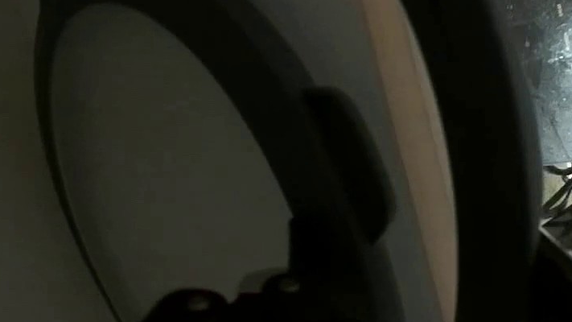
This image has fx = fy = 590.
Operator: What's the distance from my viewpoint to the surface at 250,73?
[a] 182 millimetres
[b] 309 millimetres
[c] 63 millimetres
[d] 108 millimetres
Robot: [a] 182 millimetres
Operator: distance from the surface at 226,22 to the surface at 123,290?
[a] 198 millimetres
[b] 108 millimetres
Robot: [a] 198 millimetres
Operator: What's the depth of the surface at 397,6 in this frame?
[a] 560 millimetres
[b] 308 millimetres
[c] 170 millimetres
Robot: [c] 170 millimetres
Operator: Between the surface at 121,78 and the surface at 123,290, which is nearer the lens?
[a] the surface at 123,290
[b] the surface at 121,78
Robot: [b] the surface at 121,78
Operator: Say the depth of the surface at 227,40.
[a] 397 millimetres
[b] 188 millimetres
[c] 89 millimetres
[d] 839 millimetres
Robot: [b] 188 millimetres
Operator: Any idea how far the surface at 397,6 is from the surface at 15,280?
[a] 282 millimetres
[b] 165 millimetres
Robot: [a] 282 millimetres
